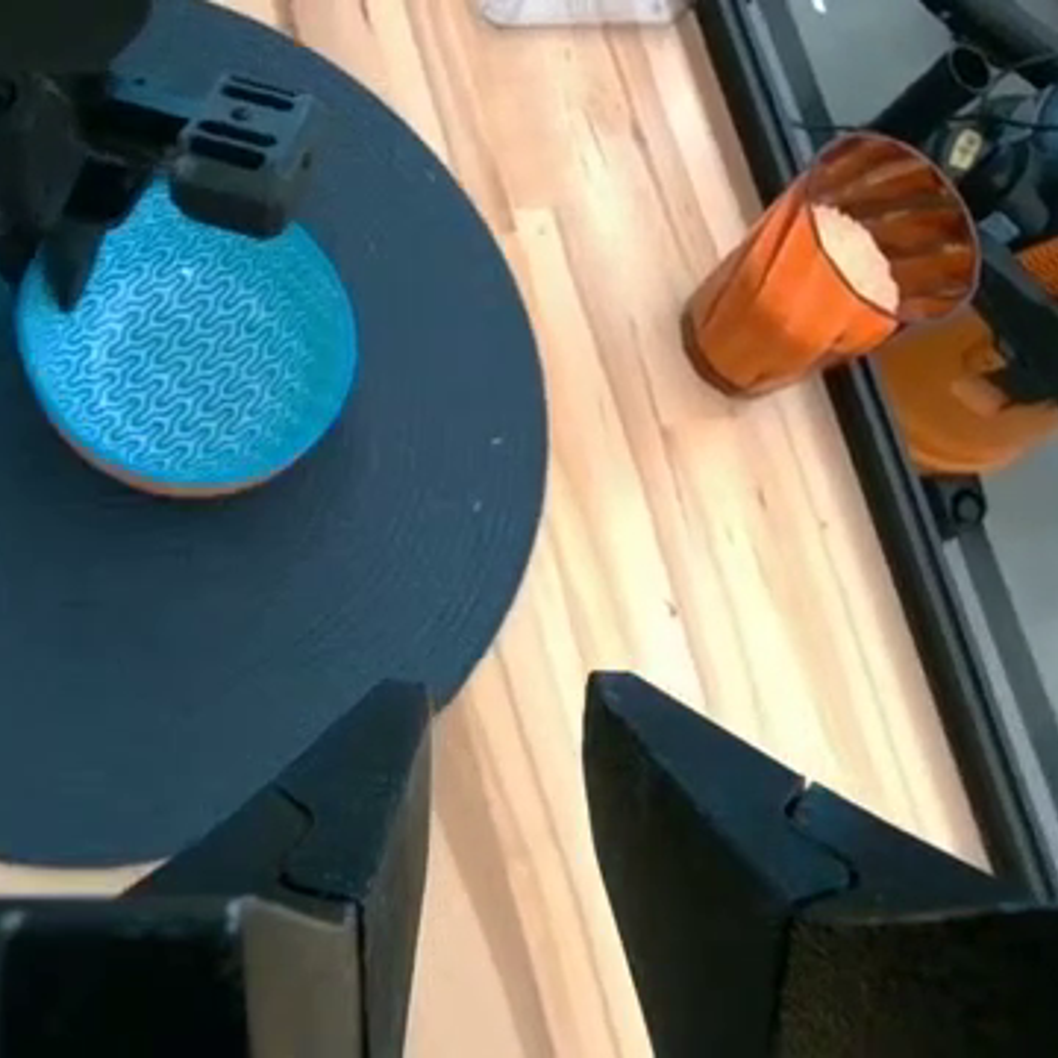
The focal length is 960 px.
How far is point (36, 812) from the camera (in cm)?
33.9
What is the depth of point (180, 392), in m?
0.34
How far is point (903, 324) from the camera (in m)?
0.40
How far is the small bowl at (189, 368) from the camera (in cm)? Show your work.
Actual span ≈ 11.7 cm
Edge pixels: (61, 431), (324, 258)
Apparent span = √((324 - 61)² + (431 - 258)²) = 315 px
Depth = focal length × actual span / apparent span = 960 × 11.7 / 315 = 35.7 cm
